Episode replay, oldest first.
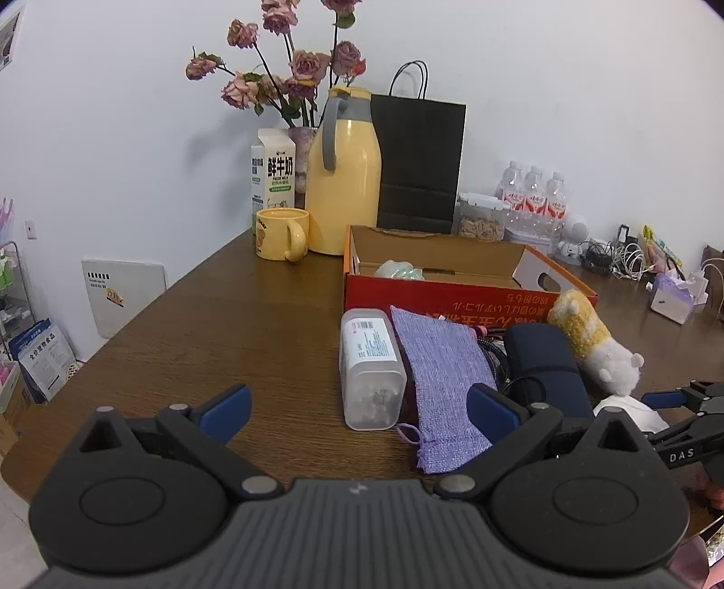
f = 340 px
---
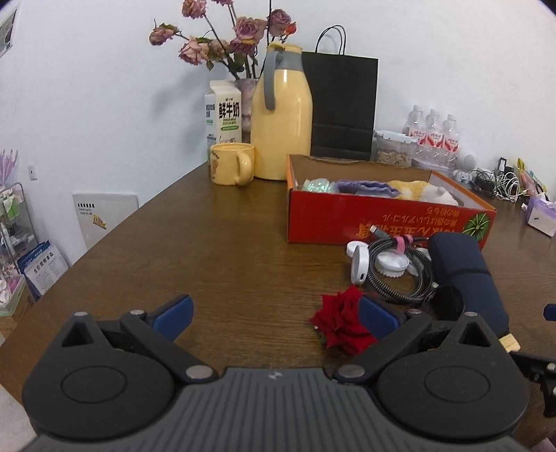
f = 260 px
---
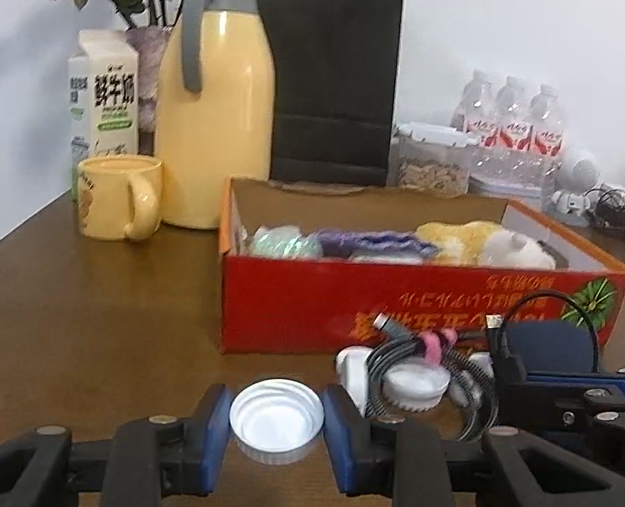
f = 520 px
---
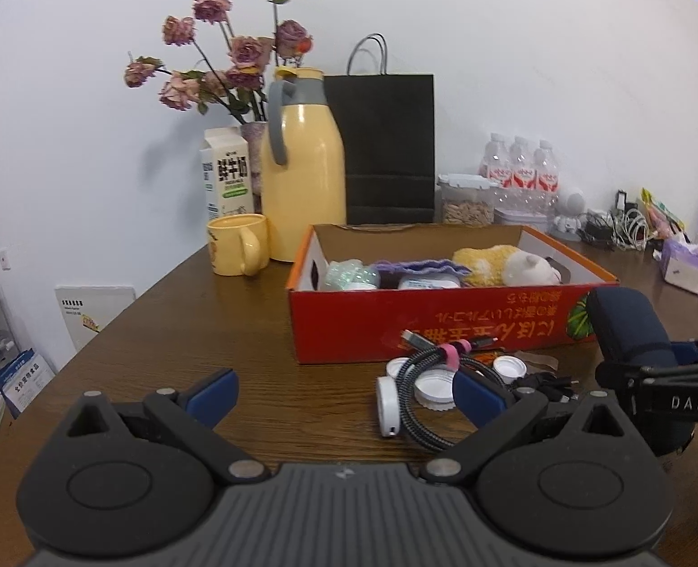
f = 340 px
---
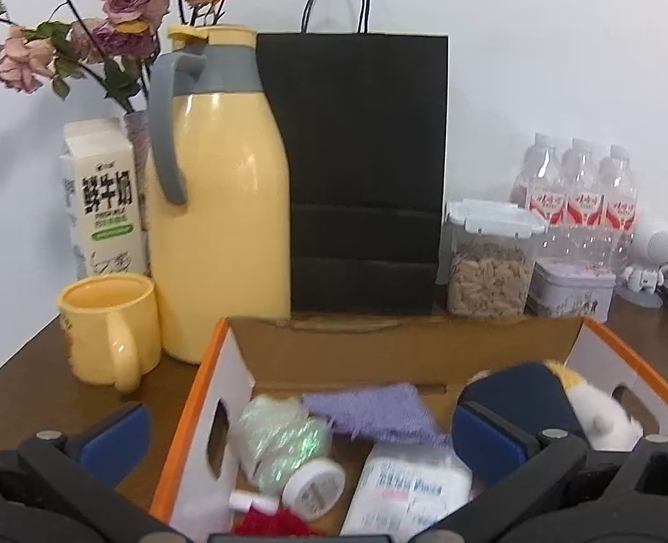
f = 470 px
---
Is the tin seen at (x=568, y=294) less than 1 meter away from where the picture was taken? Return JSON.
{"answer": true}

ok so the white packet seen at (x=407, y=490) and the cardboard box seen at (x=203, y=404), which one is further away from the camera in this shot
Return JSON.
{"answer": "cardboard box"}

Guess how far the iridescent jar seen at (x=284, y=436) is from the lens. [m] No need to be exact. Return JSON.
{"answer_m": 0.27}

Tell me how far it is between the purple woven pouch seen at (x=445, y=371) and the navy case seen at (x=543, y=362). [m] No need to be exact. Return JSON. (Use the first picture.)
{"answer_m": 0.10}

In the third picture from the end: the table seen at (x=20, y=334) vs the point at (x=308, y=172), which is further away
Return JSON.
{"answer": "point at (x=308, y=172)"}

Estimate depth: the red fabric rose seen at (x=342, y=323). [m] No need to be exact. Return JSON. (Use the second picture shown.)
{"answer_m": 0.18}

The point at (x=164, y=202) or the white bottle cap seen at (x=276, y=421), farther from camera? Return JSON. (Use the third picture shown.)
{"answer": "point at (x=164, y=202)"}

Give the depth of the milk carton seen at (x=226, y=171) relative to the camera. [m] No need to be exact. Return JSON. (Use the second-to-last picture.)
{"answer_m": 0.55}

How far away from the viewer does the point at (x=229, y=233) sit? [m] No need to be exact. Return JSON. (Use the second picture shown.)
{"answer_m": 0.35}

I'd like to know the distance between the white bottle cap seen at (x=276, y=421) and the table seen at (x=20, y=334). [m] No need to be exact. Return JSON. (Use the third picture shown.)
{"answer_m": 0.28}

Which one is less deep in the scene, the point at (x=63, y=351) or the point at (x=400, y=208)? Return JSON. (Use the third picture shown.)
{"answer": "point at (x=63, y=351)"}

